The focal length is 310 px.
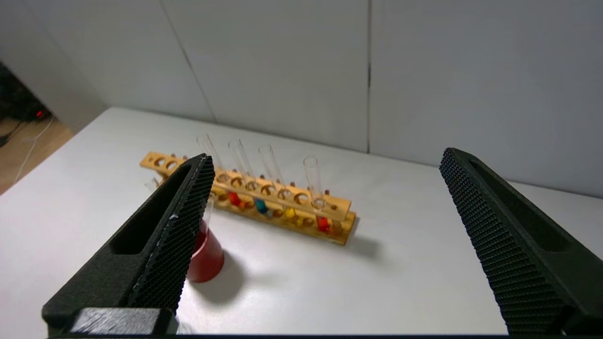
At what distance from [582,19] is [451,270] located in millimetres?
349

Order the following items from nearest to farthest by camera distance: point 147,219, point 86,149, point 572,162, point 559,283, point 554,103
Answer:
point 559,283
point 147,219
point 554,103
point 572,162
point 86,149

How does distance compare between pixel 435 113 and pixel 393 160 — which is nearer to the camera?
pixel 435 113

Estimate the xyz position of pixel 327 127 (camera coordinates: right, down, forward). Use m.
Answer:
(0.049, -0.094, 0.630)

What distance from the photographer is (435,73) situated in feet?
1.483

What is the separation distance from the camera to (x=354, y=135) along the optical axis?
0.616 m

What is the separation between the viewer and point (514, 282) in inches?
3.24

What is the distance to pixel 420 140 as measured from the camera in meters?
0.557

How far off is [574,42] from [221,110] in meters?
0.640

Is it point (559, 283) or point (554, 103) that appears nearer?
point (559, 283)

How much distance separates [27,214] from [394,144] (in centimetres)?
79.1

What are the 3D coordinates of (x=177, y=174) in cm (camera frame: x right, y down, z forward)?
(-4.4, 0.0, 10.7)

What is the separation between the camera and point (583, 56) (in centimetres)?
36.4

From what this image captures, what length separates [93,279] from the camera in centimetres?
7.1

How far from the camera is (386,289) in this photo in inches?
17.80

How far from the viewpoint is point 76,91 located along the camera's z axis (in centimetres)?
94.1

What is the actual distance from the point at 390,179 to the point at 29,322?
65.8 cm

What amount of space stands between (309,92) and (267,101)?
0.369 ft

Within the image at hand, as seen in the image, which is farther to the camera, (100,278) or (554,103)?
(554,103)

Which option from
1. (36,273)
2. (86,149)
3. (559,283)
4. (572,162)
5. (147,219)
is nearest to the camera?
(559,283)

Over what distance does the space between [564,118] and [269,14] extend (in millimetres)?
461

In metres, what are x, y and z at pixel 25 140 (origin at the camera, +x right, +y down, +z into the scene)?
(-2.072, -0.248, 2.267)

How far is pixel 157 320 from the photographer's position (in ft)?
0.203
